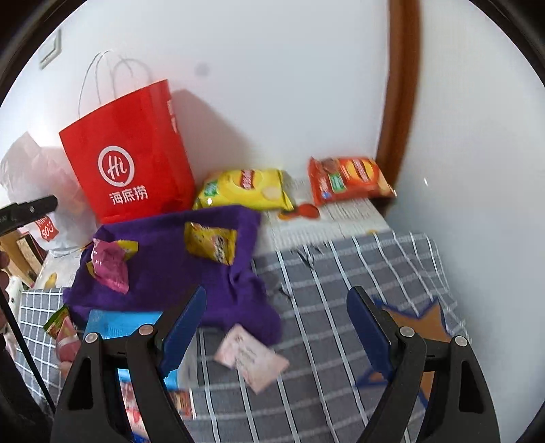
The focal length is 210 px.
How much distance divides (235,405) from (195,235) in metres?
0.233

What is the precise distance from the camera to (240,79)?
1.050 ft

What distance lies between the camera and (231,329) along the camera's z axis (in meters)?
0.237

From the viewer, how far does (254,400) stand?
17.7 centimetres

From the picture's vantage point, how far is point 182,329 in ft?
0.243

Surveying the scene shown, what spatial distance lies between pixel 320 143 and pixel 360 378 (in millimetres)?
452

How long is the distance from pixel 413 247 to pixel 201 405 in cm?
40.9

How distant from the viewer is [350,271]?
11.70 inches

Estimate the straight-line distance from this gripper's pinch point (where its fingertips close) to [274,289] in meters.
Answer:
0.158

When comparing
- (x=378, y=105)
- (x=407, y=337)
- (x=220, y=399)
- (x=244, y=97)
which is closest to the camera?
(x=407, y=337)

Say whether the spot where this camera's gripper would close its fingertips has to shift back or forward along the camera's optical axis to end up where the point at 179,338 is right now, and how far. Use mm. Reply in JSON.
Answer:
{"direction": "back", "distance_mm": 59}

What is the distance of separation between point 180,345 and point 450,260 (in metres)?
0.461

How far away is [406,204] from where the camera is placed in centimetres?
44.9

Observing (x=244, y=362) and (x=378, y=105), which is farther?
(x=378, y=105)

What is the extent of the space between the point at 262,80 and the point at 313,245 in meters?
0.325

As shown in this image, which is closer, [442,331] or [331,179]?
[442,331]

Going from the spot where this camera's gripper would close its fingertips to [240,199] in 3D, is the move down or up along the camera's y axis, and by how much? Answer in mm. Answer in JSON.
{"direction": "up", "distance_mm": 97}

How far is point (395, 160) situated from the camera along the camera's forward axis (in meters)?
0.443

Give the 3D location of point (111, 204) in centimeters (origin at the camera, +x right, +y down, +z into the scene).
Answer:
(-33.6, -5.5, 33.0)

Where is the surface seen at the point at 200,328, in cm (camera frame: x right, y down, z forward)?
(-10.0, 12.6, 24.2)

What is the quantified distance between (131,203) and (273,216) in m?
0.283

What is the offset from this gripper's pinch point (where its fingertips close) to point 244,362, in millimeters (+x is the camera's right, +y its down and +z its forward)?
(-37, 107, 68)

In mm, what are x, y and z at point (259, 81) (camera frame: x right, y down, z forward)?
(-34, -290, 329)

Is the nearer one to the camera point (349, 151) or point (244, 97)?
point (244, 97)

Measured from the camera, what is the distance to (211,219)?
1.199ft

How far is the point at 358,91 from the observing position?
362 millimetres

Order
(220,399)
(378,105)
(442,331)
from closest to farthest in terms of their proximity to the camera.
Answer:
(220,399) → (442,331) → (378,105)
